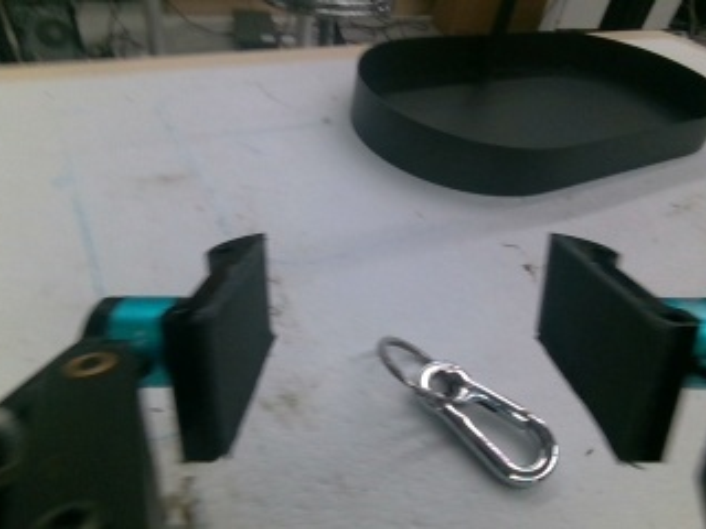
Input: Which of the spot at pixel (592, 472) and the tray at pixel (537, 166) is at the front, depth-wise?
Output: The spot at pixel (592, 472)
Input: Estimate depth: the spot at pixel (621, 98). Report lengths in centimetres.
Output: About 39.9 centimetres
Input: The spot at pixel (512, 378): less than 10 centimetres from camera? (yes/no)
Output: No
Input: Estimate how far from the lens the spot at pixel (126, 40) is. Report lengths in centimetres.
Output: About 179.6 centimetres
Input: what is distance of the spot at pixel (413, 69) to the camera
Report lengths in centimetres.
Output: About 34.9 centimetres
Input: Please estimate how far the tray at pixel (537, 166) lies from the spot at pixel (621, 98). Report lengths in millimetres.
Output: About 218 millimetres
